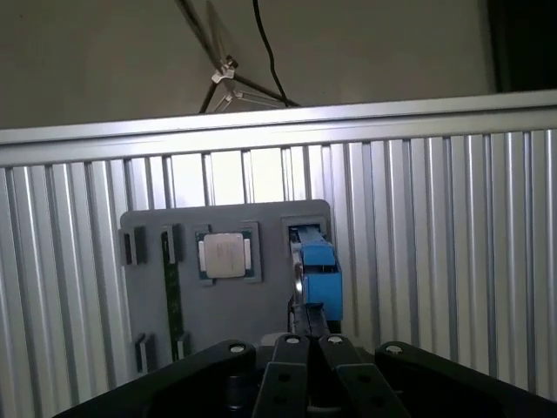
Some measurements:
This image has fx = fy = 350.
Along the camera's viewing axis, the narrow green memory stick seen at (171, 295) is 32 centimeters out.
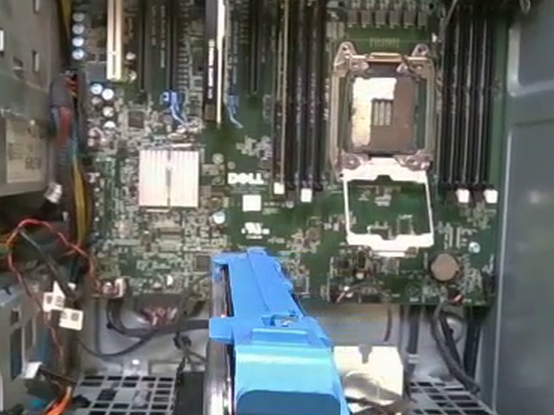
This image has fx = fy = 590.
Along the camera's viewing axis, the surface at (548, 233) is 41 centimeters out.
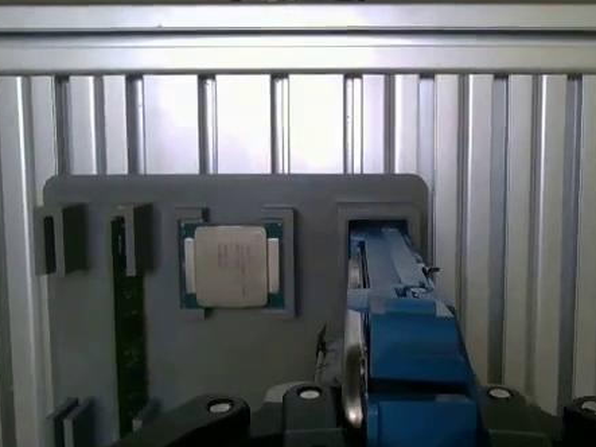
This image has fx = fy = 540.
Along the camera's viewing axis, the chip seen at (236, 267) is 27 centimeters out.
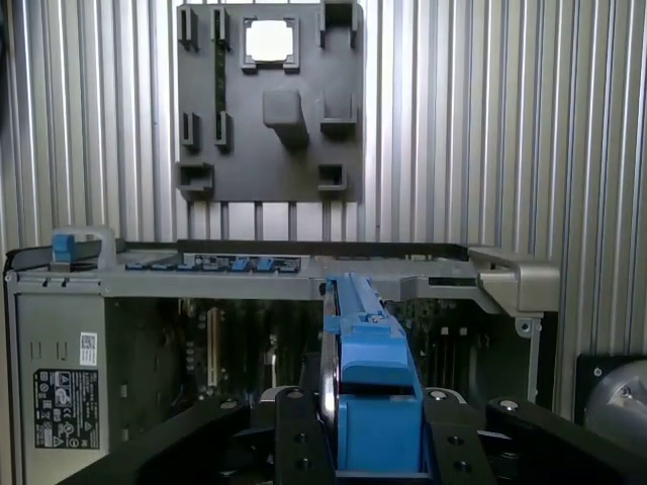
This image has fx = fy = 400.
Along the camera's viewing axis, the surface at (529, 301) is 30 centimeters out.
